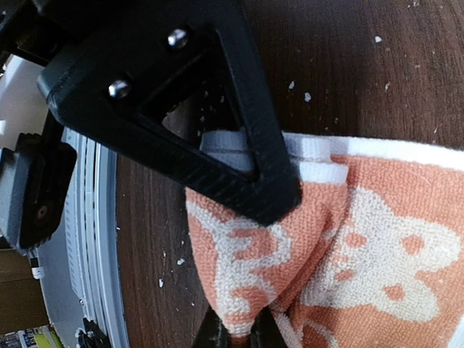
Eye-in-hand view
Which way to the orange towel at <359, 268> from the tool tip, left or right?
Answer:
Right, judging by the image.
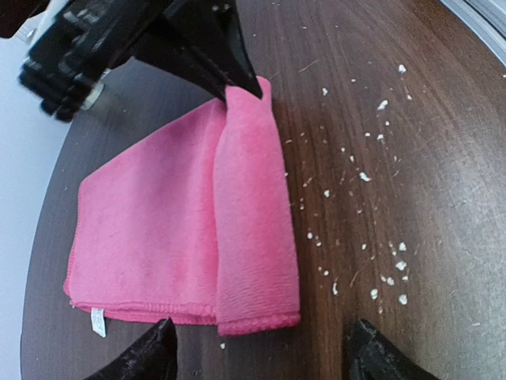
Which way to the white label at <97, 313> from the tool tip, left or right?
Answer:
Left, judging by the image.
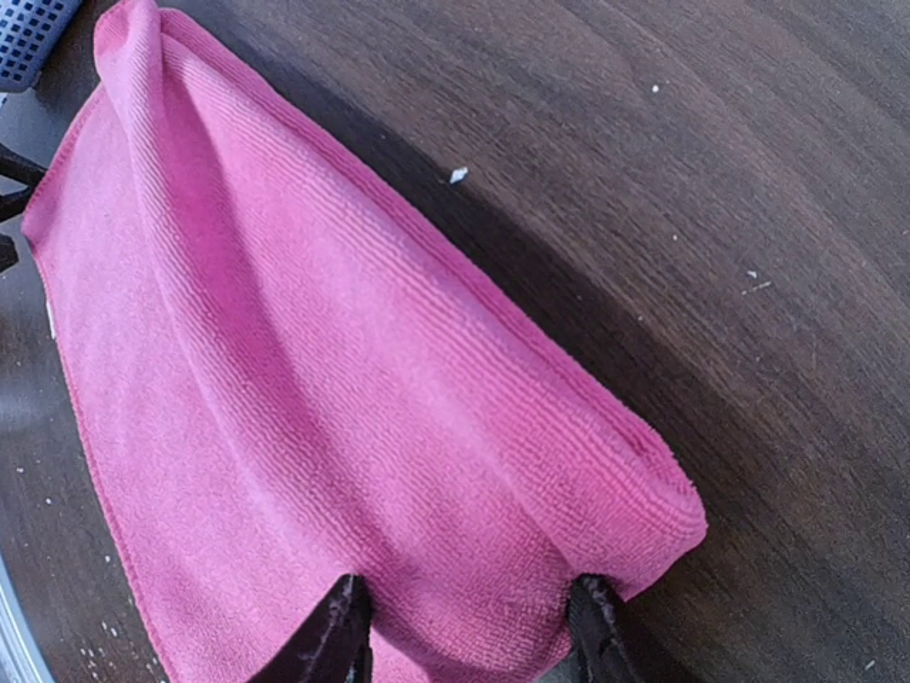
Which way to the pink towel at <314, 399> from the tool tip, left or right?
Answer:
Left, judging by the image.
